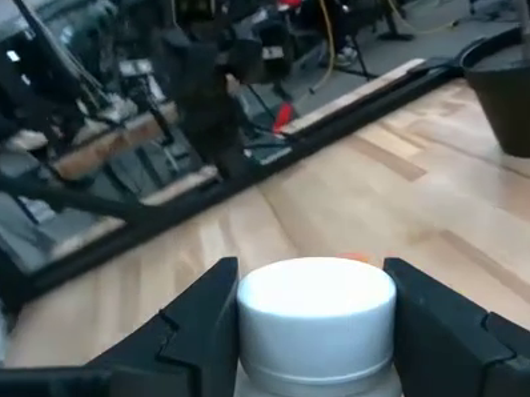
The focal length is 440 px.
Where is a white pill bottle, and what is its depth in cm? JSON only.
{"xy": [318, 384], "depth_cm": 8.5}
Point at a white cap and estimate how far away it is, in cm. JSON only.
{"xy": [316, 301], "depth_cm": 8.9}
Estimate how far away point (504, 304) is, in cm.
29.5
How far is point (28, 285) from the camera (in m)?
0.620
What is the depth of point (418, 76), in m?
0.684
